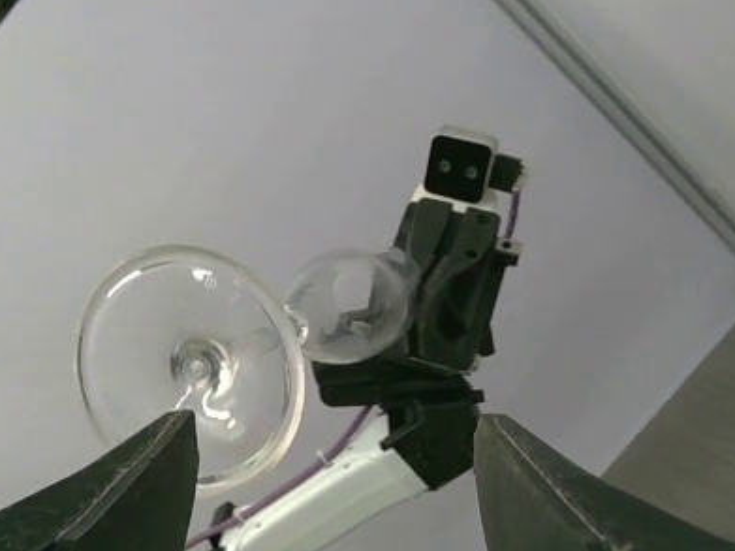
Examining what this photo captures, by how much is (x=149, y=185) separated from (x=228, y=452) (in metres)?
0.75

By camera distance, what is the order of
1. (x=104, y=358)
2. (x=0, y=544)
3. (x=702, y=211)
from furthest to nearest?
(x=702, y=211), (x=104, y=358), (x=0, y=544)

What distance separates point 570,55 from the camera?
3.125 feet

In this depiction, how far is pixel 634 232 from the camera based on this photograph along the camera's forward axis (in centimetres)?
102.0

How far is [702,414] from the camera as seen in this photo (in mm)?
927

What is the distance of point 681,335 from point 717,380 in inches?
4.61

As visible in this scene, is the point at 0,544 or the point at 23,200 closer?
the point at 0,544

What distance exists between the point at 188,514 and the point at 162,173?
806 millimetres

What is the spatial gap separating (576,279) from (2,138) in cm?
74.3

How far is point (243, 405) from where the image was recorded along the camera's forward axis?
19.4cm

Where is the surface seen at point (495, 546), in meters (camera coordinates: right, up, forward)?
(0.022, -0.048, 0.127)

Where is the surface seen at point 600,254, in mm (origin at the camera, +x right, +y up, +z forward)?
(315, 26, 1016)

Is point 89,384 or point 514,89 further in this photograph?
point 514,89

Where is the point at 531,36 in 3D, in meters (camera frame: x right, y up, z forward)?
(0.204, 0.297, 0.957)

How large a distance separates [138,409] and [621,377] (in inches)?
37.46

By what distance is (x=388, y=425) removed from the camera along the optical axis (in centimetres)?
56.0

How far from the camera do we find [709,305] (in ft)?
3.46

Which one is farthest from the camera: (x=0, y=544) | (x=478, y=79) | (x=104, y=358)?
(x=478, y=79)

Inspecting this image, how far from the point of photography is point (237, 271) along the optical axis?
7.60 inches

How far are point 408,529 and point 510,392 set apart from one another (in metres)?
0.24

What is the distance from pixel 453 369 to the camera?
43.8 cm

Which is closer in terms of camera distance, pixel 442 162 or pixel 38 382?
pixel 442 162

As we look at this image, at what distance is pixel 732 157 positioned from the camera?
900 mm
